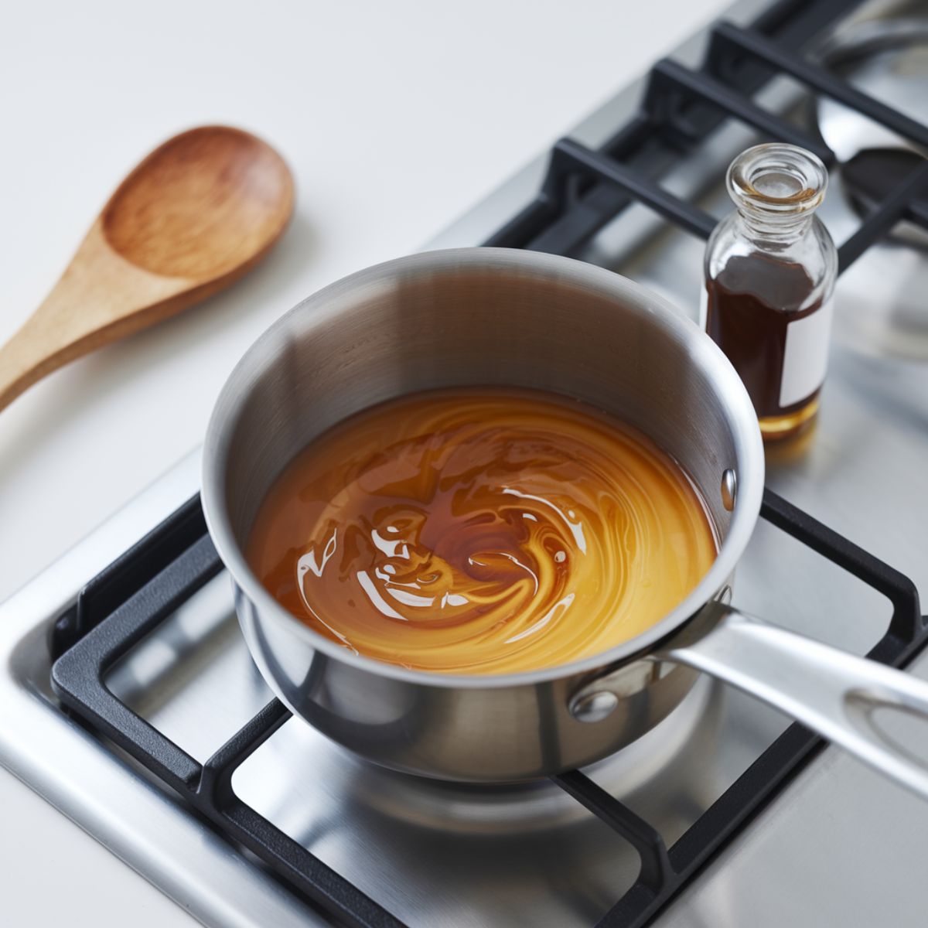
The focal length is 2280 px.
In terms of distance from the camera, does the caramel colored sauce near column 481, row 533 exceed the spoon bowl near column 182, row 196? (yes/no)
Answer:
No.
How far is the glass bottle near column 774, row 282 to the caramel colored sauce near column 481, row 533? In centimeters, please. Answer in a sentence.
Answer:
As the crow flies, the glass bottle near column 774, row 282 to the caramel colored sauce near column 481, row 533 is 12.0 centimeters.
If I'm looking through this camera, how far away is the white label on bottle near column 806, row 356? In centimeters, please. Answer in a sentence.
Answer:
From where the picture was taken, the white label on bottle near column 806, row 356 is about 71.4 centimeters away.
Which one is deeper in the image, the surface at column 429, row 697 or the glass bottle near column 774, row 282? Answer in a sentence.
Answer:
Measured from the camera, the farther of the glass bottle near column 774, row 282 and the surface at column 429, row 697 is the glass bottle near column 774, row 282.
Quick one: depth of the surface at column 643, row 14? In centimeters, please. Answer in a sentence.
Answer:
The estimated depth of the surface at column 643, row 14 from the camera is 88.4 centimeters.
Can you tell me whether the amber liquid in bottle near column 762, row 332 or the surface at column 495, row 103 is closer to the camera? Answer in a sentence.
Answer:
Of the amber liquid in bottle near column 762, row 332 and the surface at column 495, row 103, the shallower in depth is the amber liquid in bottle near column 762, row 332.
